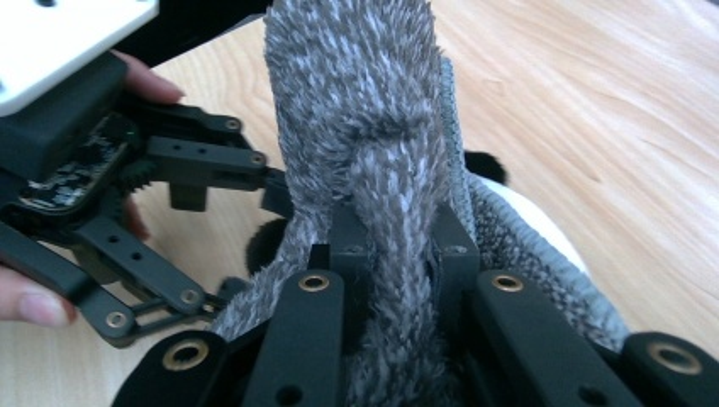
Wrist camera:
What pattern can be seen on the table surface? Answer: Light wood grain streaks
I'm checking: the grey fuzzy cloth near x=373, y=109 further than 0.04 meters from the camera? Answer yes or no. Answer: Yes
From the camera, how far is the point at x=297, y=136 (m)? Leave out the unit. Answer: 0.099
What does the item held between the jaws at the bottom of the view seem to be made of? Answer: Soft, fuzzy fabric
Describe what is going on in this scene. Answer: A black gripper at the bottom of the view is pinching a grey fuzzy cloth and holding it up over a light wooden table. On the left, a person's fingers hold another black jointed gripper close to the cloth. Part of a white object shows on the table behind the cloth.
